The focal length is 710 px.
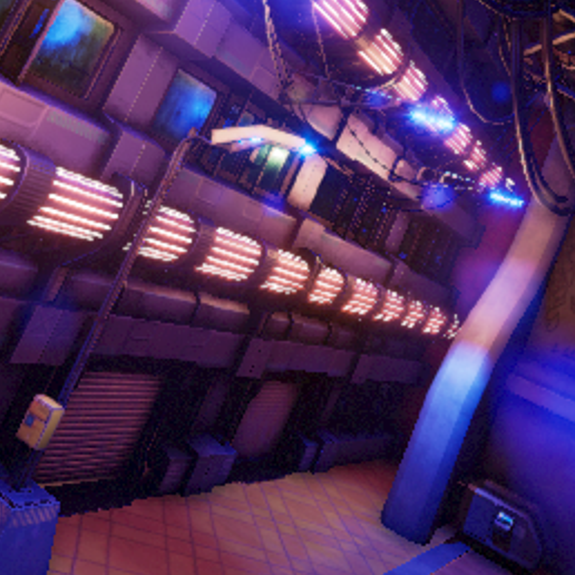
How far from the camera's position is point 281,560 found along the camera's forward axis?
1342cm

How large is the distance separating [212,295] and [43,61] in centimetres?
556

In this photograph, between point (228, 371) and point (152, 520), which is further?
point (228, 371)

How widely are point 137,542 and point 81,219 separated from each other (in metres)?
5.37

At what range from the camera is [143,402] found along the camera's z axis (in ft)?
44.7

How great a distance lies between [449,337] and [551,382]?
4460 millimetres

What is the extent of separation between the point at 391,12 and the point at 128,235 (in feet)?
24.3

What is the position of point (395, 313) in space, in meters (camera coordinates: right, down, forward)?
(2.79, 0.55, 18.20)

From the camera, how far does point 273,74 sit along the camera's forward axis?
11777mm

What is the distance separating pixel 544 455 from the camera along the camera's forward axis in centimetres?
1872

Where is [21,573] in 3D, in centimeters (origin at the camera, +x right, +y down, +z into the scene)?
(-295, 315, 976)

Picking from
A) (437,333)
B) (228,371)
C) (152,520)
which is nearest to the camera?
(152,520)

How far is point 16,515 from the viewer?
947cm

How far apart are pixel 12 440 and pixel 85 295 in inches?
89.3

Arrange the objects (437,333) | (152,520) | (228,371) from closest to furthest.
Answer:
(152,520) < (228,371) < (437,333)

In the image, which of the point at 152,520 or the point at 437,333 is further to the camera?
the point at 437,333

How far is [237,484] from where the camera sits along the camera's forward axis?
52.7 ft

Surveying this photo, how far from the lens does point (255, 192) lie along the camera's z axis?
13576 millimetres

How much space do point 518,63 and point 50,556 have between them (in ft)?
31.7

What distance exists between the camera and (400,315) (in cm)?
1844

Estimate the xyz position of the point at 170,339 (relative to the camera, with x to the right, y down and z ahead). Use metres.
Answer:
(-1.81, 0.72, 12.54)

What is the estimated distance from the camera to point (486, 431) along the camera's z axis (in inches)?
755
